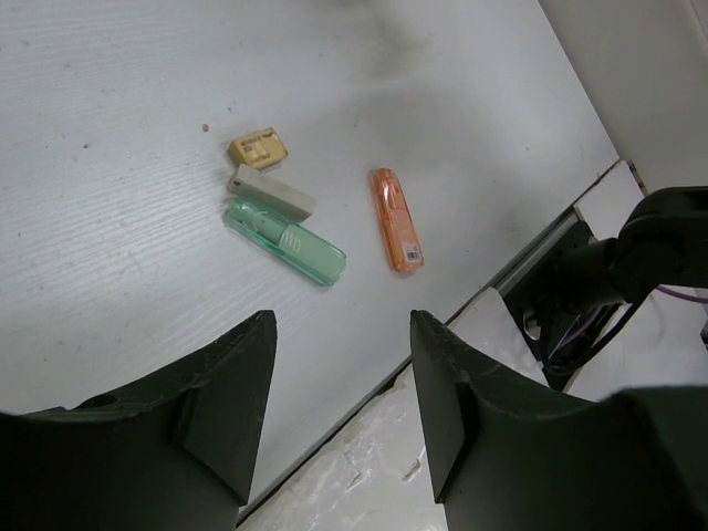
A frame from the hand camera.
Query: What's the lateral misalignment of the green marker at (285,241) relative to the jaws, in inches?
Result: Approximately 1.5 inches left.
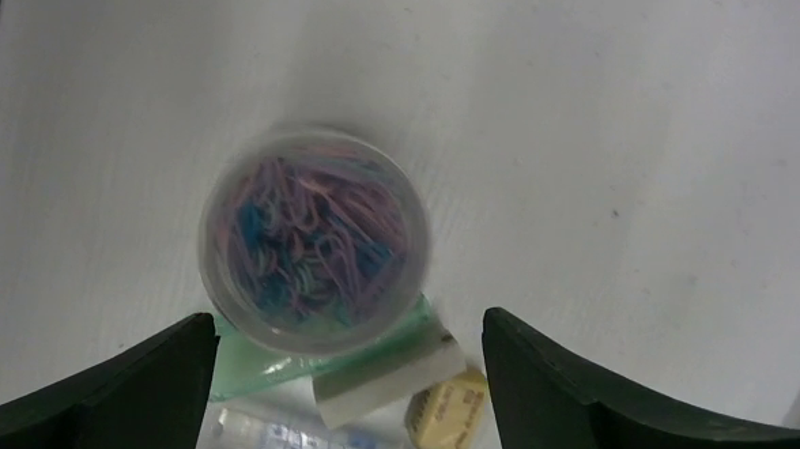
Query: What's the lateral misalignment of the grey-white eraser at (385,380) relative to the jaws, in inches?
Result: Approximately 0.5 inches right.
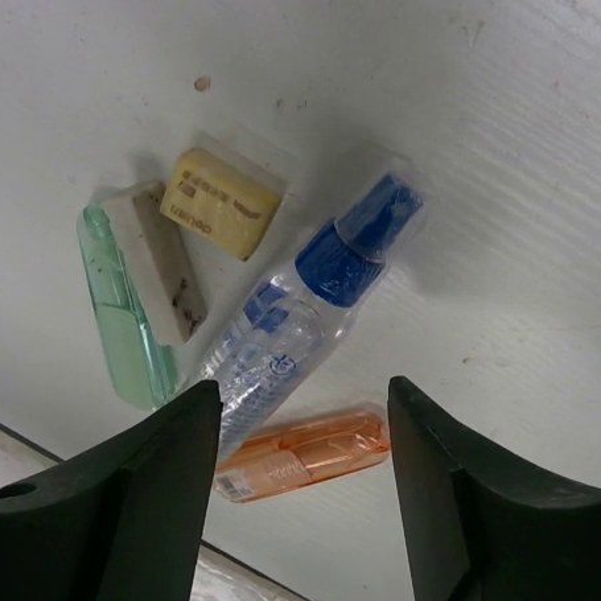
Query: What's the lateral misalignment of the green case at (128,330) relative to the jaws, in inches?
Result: Approximately 2.7 inches left.
